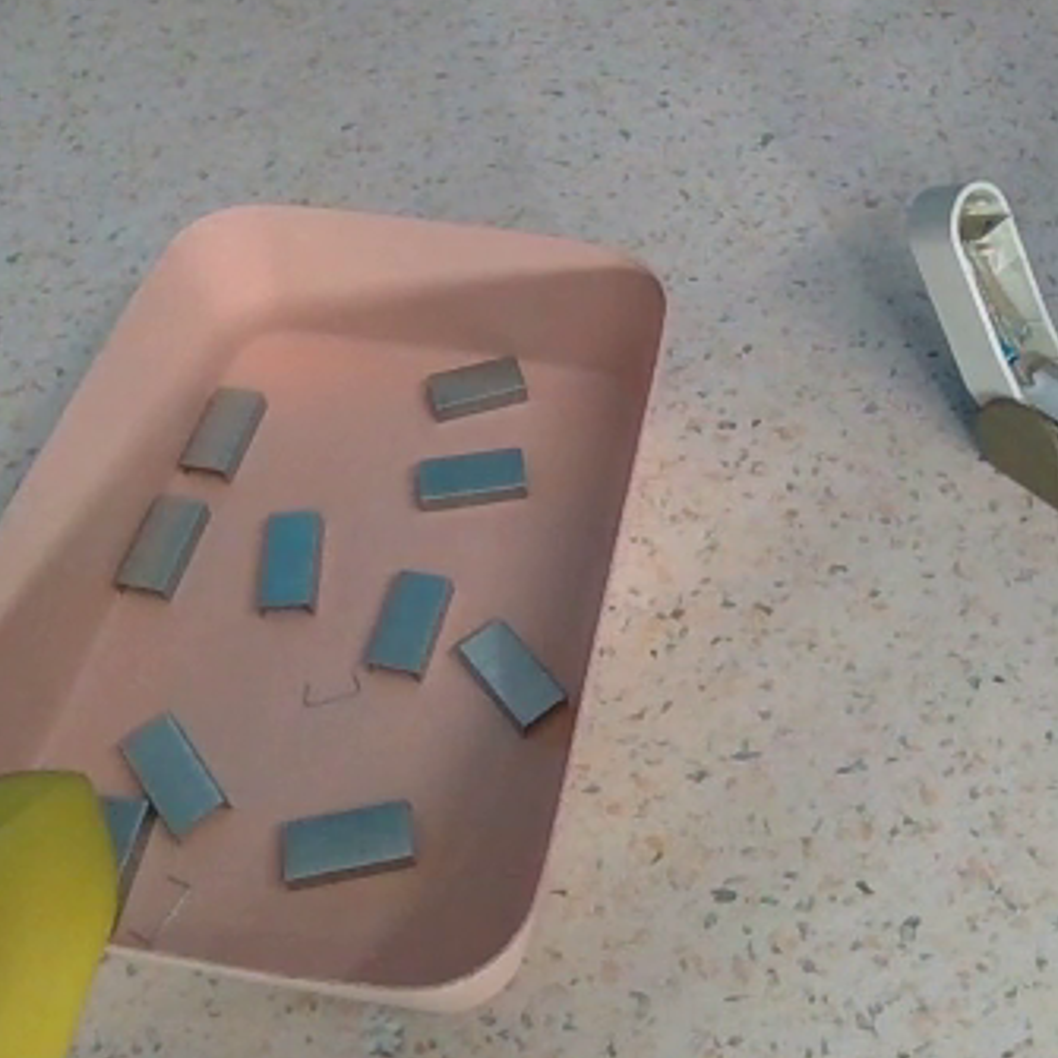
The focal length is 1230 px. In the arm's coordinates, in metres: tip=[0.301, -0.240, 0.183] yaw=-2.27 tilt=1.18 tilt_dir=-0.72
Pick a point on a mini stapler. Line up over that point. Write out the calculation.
Mini stapler: pixel (1053, 415)
Spot straight below the gripper: below the image
Error right in the image: about 0.095 m
Error up in the image: about 0.164 m
Image right, in the arm's axes = (cos(yaw), sin(yaw)) = (cos(-2.27), sin(-2.27)) = (-0.644, -0.765)
Image up, in the arm's axes = (-sin(yaw), cos(yaw)) = (0.765, -0.644)
Move = error right * image right + error up * image up = 0.095 * (-0.644, -0.765) + 0.164 * (0.765, -0.644) = (0.064, -0.178) m
Goal = tip + move = (0.301, -0.240) + (0.064, -0.178) = (0.365, -0.418) m
Length of the move = sqrt(0.064^2 + (-0.178)^2) = 0.189 m
Lined up already (within 0.02 m)? 0.189 >= 0.02, so no
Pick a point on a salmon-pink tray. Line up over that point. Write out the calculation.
Salmon-pink tray: pixel (633, 320)
Spot straight below the gripper: below the image
Error right in the image: about -0.011 m
Error up in the image: about 0.188 m
Image right, in the arm's axes = (cos(yaw), sin(yaw)) = (cos(-2.27), sin(-2.27)) = (-0.644, -0.765)
Image up, in the arm's axes = (-sin(yaw), cos(yaw)) = (0.765, -0.644)
Move = error right * image right + error up * image up = -0.011 * (-0.644, -0.765) + 0.188 * (0.765, -0.644) = (0.151, -0.113) m
Goal = tip + move = (0.301, -0.240) + (0.151, -0.113) = (0.452, -0.353) m
Length of the move = sqrt(0.151^2 + (-0.113)^2) = 0.189 m
Lined up already (within 0.02 m)? 0.189 >= 0.02, so no
